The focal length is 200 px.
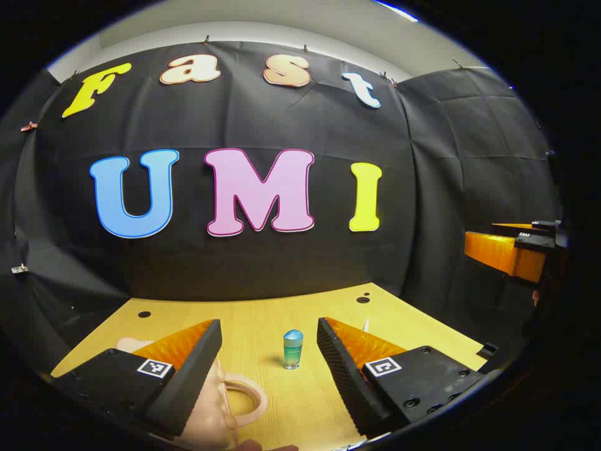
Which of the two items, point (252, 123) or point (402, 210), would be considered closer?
point (252, 123)

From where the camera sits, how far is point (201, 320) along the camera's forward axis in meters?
0.53

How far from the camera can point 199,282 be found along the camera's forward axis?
634 mm

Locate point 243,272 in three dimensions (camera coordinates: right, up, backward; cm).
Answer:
(-19.9, -19.0, -67.8)

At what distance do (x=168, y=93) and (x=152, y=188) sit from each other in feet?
1.41

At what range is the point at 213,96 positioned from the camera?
0.54 metres

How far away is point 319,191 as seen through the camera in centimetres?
71.9

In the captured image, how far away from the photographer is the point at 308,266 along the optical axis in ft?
2.45

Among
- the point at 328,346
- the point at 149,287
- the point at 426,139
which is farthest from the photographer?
the point at 426,139

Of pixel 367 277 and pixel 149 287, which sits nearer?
pixel 149 287

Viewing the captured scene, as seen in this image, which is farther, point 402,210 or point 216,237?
point 402,210

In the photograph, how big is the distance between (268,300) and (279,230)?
31.2 cm

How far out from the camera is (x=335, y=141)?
0.72 meters

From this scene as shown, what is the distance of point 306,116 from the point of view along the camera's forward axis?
2.198ft

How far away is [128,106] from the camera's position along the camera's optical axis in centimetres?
40.4

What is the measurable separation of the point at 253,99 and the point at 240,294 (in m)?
0.82

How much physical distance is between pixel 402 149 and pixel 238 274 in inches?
38.30

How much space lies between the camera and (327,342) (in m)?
0.11

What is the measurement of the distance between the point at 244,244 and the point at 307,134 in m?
0.51

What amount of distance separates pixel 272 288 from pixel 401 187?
2.488ft

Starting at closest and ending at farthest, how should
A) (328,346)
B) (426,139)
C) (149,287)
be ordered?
1. (328,346)
2. (149,287)
3. (426,139)

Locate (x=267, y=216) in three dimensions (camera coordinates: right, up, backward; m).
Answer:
(-0.111, 0.034, -0.667)

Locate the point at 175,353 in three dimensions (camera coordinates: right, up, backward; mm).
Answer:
(-63, -78, -71)
